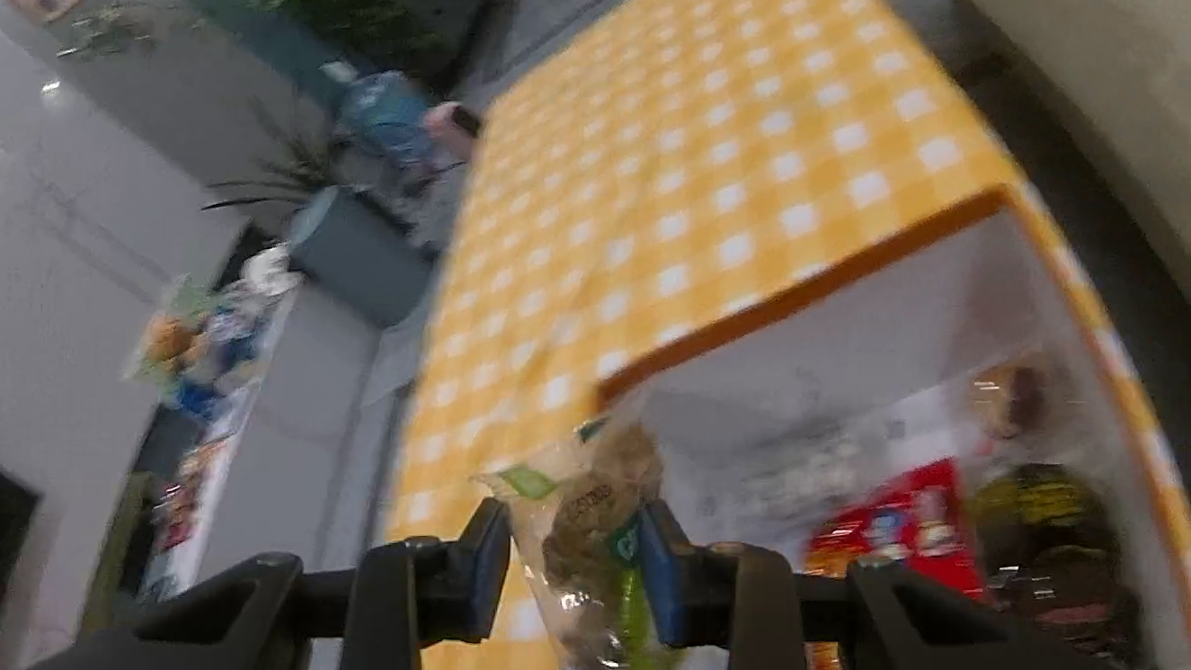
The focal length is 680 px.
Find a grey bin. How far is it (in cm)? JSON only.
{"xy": [343, 243], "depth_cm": 174.8}
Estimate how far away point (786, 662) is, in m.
0.065
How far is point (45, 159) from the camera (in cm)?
149.3
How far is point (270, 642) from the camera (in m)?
0.065
